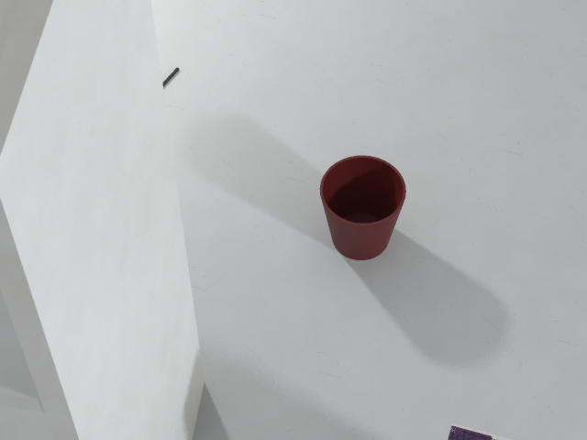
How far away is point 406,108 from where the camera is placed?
1640 mm

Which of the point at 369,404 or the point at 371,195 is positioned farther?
the point at 371,195

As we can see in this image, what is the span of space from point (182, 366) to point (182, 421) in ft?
0.240

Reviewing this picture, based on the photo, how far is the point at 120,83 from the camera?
904 millimetres

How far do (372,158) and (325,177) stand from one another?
2.26 inches

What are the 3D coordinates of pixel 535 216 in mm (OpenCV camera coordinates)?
(271, -4, 1551)

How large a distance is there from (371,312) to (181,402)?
10.64 inches

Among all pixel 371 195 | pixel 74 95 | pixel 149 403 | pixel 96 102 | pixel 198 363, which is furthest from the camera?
pixel 371 195

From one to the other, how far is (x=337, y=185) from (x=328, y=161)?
9.6 centimetres

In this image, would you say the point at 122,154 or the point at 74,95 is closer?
the point at 74,95

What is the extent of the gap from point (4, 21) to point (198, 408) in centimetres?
76.1

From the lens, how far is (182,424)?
1.328 metres

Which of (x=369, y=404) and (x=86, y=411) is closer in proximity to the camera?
(x=86, y=411)

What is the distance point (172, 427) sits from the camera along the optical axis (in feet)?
4.190

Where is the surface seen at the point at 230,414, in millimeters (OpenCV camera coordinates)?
(-64, 200, 1418)

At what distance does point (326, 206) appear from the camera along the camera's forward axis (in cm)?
145.3

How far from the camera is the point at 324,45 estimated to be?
1.696m

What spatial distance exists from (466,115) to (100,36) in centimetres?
85.8

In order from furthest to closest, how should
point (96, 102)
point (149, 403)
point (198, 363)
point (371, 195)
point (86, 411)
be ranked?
point (371, 195), point (198, 363), point (149, 403), point (86, 411), point (96, 102)

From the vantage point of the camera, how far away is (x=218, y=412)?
1420 millimetres

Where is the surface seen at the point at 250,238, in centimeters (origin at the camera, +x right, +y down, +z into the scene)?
(-4.7, 2.1, 153.9)

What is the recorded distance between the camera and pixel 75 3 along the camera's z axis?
0.773 meters

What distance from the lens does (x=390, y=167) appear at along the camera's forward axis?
4.863ft
